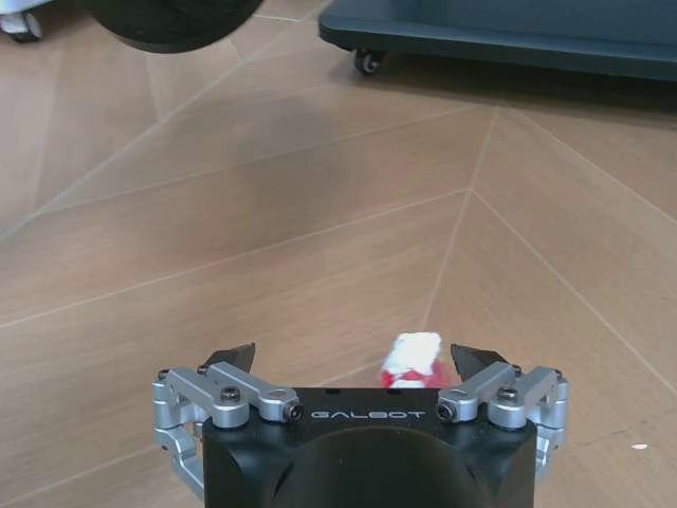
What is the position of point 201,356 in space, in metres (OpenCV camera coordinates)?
(-0.096, 0.072, 0.302)

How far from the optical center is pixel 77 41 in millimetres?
752

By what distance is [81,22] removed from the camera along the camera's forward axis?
0.821 meters

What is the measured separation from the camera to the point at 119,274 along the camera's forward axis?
0.360m

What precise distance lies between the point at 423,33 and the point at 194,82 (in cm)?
34.0

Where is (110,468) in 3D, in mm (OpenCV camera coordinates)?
(-136, 130, 252)

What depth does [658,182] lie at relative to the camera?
1.355ft

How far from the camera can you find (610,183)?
415mm

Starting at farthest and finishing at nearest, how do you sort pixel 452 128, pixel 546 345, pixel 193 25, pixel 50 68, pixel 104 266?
pixel 50 68 → pixel 452 128 → pixel 104 266 → pixel 193 25 → pixel 546 345

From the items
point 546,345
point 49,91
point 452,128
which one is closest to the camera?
point 546,345

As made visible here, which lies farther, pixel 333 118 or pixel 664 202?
pixel 333 118

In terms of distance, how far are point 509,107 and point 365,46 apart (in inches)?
7.84

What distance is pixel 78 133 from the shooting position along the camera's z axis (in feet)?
1.724

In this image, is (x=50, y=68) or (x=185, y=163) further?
(x=50, y=68)

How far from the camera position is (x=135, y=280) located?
35.4 cm

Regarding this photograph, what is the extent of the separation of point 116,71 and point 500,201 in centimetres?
61.6

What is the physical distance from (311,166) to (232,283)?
0.174 m

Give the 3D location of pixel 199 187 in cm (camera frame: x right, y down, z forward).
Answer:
(-14.1, -7.3, 43.8)

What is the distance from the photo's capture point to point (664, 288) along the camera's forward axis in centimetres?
32.6

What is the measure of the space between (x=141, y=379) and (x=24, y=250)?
0.659ft

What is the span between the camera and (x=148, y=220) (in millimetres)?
407

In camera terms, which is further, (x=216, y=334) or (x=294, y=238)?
(x=294, y=238)

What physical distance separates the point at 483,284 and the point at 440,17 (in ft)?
1.198
